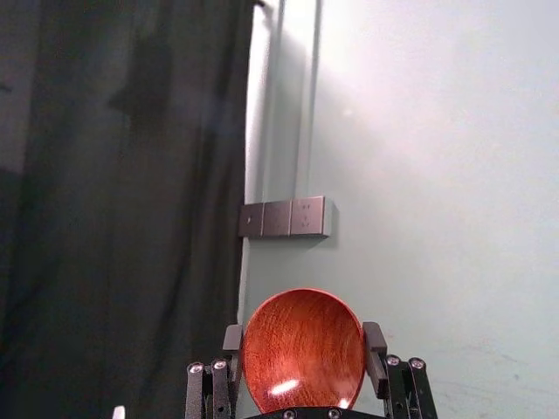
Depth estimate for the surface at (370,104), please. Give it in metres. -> 0.783 metres
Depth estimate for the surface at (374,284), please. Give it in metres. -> 0.705 metres
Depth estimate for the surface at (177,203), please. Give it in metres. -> 0.867 metres
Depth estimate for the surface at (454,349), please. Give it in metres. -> 0.595 metres
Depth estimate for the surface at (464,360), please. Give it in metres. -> 0.584 metres
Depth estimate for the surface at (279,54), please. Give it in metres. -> 0.994 metres
